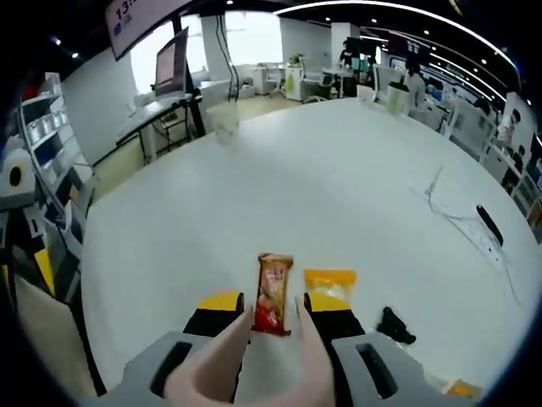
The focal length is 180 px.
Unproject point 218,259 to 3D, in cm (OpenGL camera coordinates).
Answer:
(-6.2, -5.5, -19.1)

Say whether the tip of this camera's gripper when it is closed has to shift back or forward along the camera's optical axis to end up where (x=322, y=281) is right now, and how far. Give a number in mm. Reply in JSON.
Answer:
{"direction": "forward", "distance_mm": 28}

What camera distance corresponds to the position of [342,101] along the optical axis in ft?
2.08

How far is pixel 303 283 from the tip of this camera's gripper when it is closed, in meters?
0.05

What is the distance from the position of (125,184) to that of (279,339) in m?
0.44

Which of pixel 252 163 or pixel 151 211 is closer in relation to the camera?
pixel 151 211

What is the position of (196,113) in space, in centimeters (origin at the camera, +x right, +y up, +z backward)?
(-30.6, 38.0, -58.1)

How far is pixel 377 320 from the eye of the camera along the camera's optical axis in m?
0.13

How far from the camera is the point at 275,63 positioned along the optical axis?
3183mm

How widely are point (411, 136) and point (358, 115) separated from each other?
7.61 inches

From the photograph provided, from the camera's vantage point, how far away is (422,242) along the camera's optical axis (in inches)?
7.12

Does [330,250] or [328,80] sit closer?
[330,250]

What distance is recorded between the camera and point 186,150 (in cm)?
38.2

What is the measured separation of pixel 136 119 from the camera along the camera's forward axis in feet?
1.31

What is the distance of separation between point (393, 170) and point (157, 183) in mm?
464

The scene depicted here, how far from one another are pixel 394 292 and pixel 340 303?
0.12 meters

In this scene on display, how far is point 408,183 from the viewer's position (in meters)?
0.26

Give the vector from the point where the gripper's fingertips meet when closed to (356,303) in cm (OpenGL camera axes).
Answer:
(7.1, -3.7, -1.9)

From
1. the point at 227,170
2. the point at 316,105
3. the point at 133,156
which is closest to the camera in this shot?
the point at 227,170

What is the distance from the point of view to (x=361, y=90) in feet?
1.89

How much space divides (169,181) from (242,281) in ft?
0.81

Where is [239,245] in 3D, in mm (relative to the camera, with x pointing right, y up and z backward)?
(-40, -41, -202)

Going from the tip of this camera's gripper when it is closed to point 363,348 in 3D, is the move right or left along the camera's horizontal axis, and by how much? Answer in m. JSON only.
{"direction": "right", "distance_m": 0.023}

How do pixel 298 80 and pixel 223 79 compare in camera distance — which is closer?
pixel 298 80

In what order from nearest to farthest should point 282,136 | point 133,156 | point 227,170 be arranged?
point 227,170
point 282,136
point 133,156

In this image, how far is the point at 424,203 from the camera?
225mm

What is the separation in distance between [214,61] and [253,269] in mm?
4663
